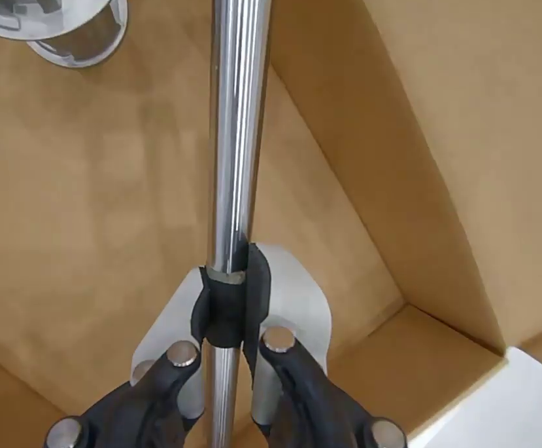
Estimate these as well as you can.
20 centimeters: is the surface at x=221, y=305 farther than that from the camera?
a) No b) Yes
a)

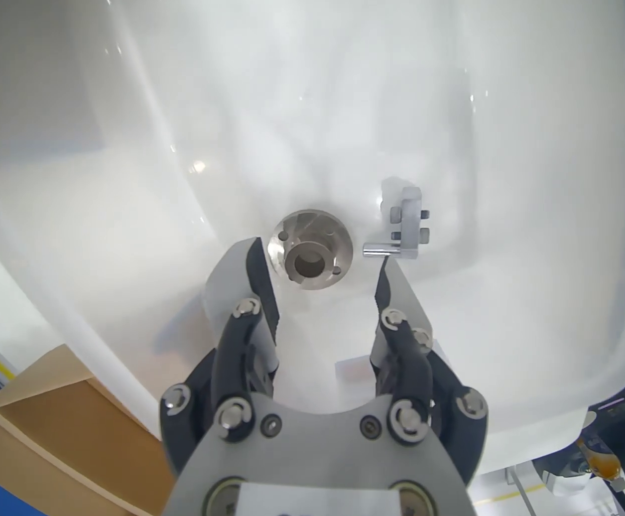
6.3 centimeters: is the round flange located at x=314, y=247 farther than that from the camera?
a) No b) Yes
b)

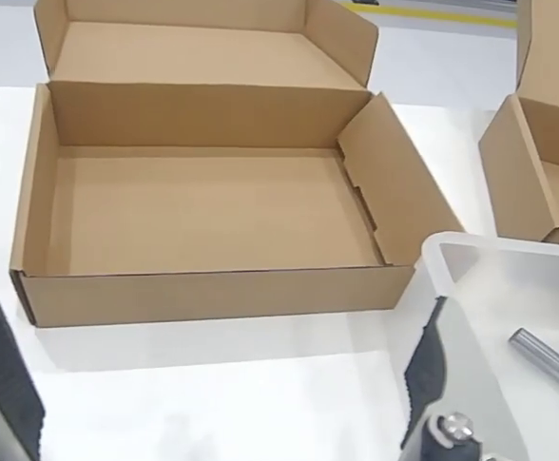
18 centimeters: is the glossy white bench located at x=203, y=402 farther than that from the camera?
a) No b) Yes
b)

